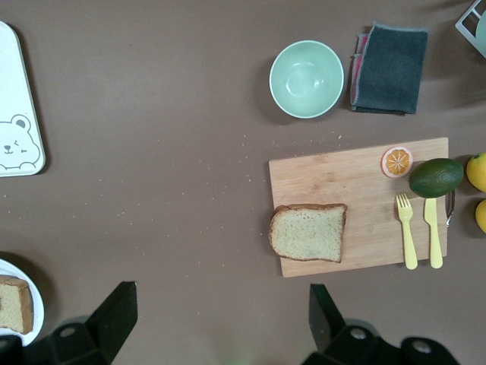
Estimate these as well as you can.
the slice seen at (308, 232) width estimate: 14 centimetres
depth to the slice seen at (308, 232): 55 centimetres
